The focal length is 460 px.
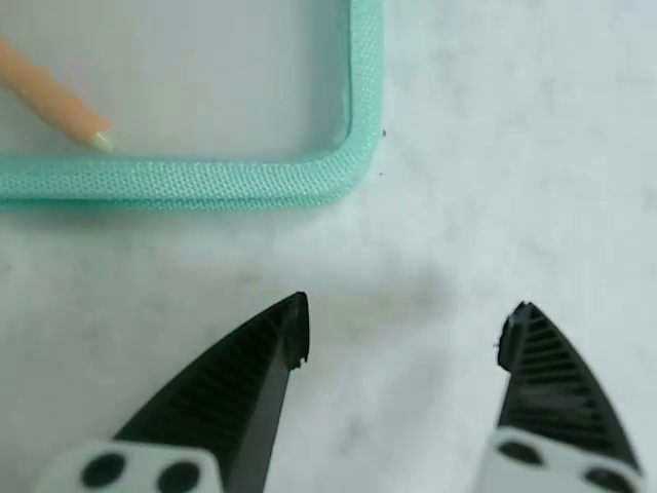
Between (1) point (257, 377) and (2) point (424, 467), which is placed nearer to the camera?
(1) point (257, 377)

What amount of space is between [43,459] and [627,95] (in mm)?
236

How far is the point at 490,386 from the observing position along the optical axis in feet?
0.529

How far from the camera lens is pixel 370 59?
0.164 meters

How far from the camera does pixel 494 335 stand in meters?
0.163

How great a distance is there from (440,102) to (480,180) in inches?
1.29

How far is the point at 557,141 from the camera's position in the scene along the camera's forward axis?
172mm

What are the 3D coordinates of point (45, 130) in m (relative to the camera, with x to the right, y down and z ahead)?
(-0.099, -0.039, 0.157)

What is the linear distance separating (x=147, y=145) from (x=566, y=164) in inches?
5.86

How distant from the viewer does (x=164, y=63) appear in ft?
0.545

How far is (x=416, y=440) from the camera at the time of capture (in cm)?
15.7

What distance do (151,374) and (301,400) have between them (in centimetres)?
5.0

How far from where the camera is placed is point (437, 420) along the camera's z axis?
0.518ft

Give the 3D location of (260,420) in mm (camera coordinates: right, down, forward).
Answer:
(-16, 35, 94)

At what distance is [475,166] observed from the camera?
0.166 meters

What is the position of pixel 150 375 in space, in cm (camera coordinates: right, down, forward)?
(-6.2, 4.2, 15.2)

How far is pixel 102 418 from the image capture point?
5.88 inches

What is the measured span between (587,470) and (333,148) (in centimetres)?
11.8

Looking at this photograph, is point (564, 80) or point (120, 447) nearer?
point (120, 447)

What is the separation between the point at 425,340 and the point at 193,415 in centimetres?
9.3

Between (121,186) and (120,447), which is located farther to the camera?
(121,186)
